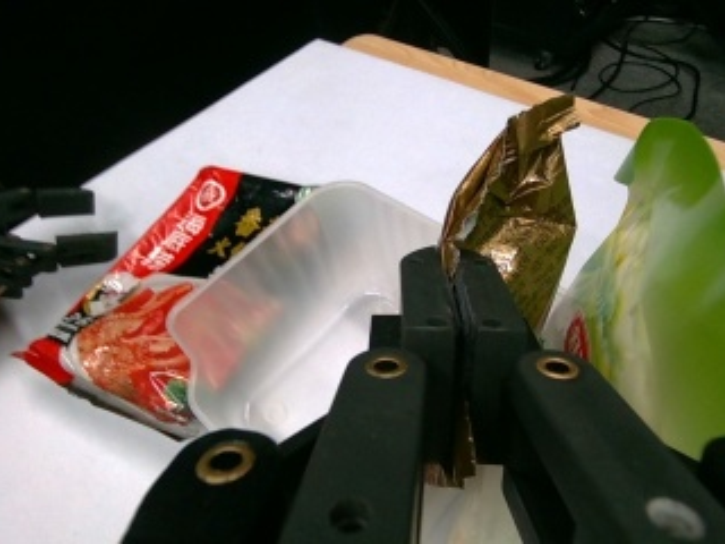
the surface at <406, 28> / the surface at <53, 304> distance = 1.35 meters
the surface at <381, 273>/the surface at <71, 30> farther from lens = the surface at <71, 30>
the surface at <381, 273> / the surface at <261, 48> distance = 1.06 meters
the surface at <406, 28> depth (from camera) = 1.46 meters
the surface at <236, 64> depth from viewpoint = 1.16 meters
